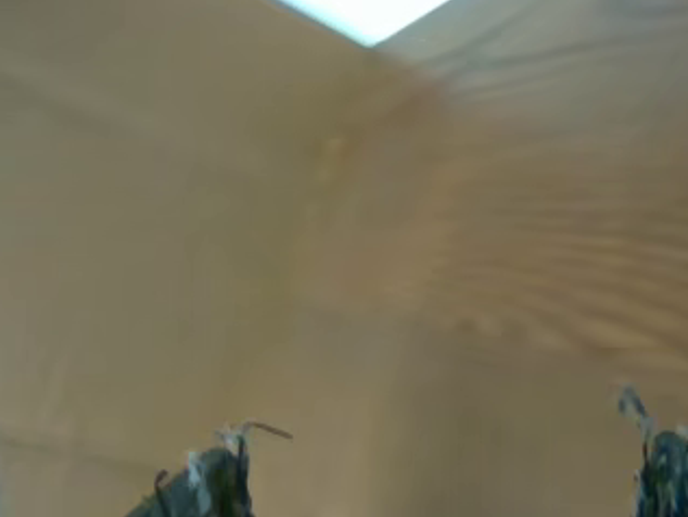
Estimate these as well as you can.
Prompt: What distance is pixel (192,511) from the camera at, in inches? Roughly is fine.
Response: 3 inches.

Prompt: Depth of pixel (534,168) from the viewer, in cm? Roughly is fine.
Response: 49 centimetres.

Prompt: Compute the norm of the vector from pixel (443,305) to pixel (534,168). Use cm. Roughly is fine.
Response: 13 centimetres.

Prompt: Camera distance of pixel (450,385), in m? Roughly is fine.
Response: 0.49 metres.

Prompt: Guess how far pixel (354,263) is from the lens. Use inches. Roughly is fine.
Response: 29 inches.

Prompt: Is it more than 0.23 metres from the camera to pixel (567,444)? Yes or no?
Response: Yes.

